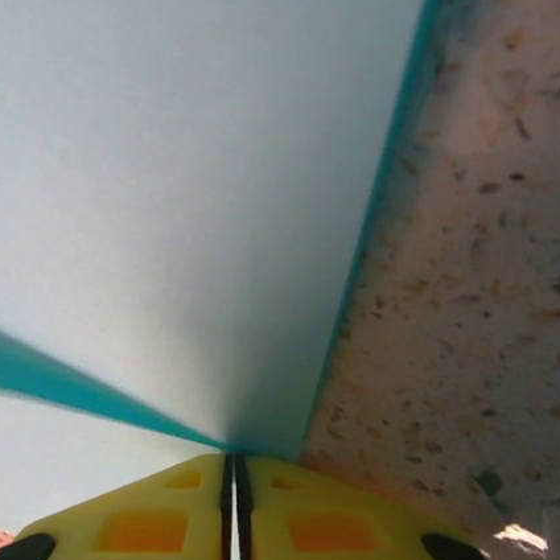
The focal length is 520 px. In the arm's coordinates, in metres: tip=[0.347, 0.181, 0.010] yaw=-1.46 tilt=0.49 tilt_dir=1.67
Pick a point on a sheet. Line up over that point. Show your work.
Sheet: at (134, 164)
Where the gripper would land: (240, 472)
Error right in the picture ≈ -0.017 m
Error up in the picture ≈ 0.055 m
Picture right, in the arm's axes = (cos(yaw), sin(yaw)) = (cos(-1.46), sin(-1.46)) = (0.111, -0.994)
Picture up, in the arm's axes = (-sin(yaw), cos(yaw)) = (0.994, 0.111)
Move = error right · picture right + error up · picture up = -0.017 · (0.111, -0.994) + 0.055 · (0.994, 0.111) = (0.053, 0.023) m
Target = tip + move = (0.347, 0.181) + (0.053, 0.023) = (0.400, 0.204) m
Length of the move = √(0.053² + 0.023²) = 0.058 m
Lined up before moving (within 0.02 m)? 0.058 ≥ 0.02, so no
